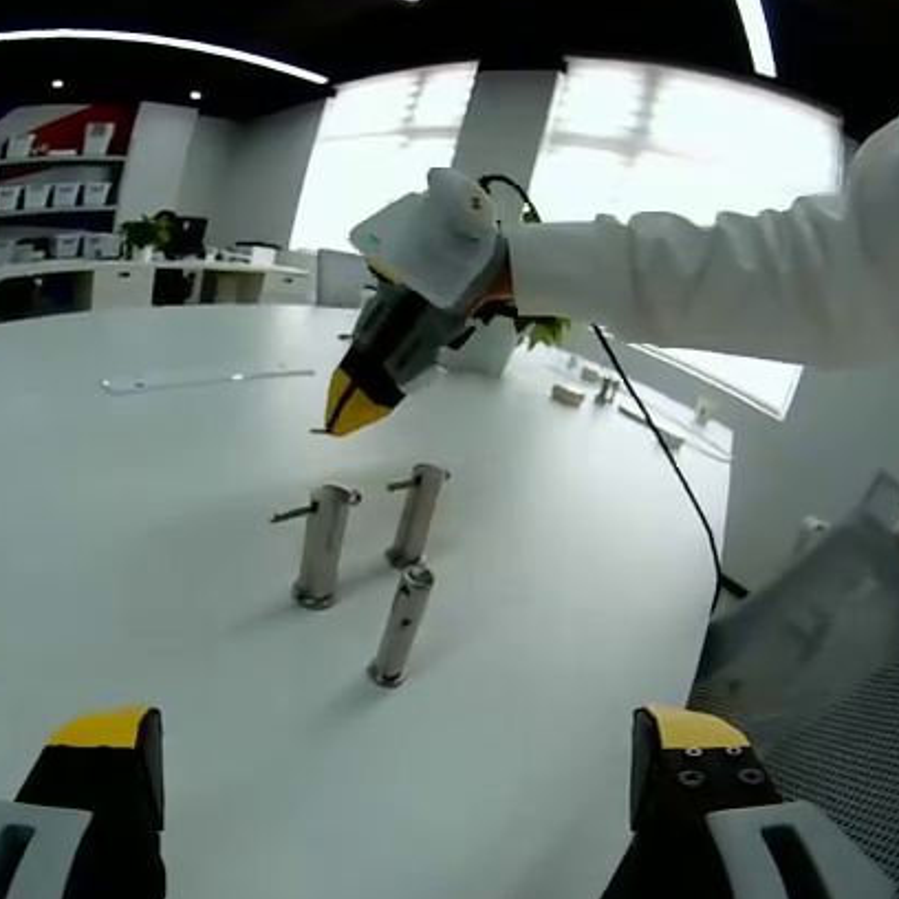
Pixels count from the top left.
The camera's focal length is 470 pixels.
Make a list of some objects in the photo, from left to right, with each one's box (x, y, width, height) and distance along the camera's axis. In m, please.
white storage bin: [53, 181, 29, 26]; 3.010 m
white storage bin: [53, 234, 29, 26]; 3.273 m
white storage bin: [84, 234, 37, 26]; 3.497 m
metal cylinder: [293, 483, 68, 127]; 0.242 m
metal cylinder: [368, 564, 66, 123]; 0.183 m
metal cylinder: [386, 463, 64, 105]; 0.267 m

